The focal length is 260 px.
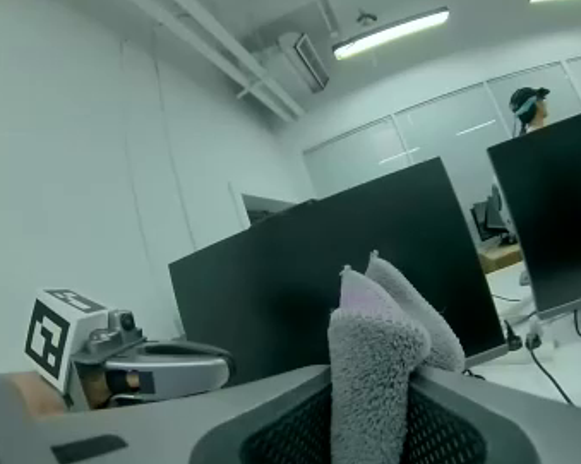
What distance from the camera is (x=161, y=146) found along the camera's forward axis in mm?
1576

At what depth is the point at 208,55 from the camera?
1.85m

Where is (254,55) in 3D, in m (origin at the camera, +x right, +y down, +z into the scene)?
(-0.457, -1.807, 2.470)

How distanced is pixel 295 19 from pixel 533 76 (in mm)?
2894

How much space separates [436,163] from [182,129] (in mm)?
1868

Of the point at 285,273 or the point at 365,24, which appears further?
the point at 365,24

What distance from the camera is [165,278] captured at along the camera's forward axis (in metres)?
1.30

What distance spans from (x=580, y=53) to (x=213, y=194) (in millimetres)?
4570

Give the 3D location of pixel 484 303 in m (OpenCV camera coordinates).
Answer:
(0.270, 0.106, 0.292)

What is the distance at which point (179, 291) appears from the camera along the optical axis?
0.52m

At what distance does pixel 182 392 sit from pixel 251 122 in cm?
300.0

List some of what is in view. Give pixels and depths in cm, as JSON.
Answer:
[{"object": "cloth", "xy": [374, 425], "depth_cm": 6.8}]

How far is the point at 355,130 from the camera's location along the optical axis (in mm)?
2882

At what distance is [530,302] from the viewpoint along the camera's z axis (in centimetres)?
51.3

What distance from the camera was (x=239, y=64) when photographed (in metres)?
2.44

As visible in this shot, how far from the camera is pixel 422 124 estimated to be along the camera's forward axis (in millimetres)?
2548

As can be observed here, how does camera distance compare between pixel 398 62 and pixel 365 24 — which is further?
pixel 398 62
